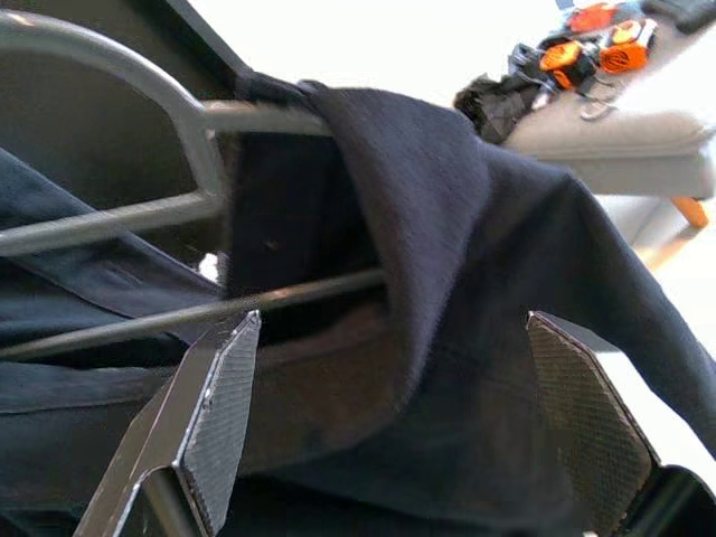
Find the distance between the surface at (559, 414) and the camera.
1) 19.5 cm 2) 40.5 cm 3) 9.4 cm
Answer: 3
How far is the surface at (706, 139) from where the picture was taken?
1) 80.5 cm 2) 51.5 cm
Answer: 1
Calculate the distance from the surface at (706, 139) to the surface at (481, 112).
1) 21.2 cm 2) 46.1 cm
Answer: 2
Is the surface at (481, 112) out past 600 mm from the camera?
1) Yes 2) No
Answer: 1
